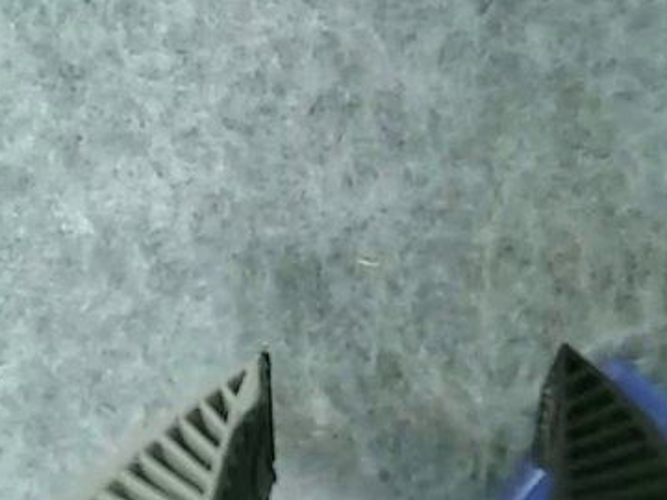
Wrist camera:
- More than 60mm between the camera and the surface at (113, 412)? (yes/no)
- Yes
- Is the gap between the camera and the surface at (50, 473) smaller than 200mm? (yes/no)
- Yes
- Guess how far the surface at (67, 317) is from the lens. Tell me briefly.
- Around 137mm.
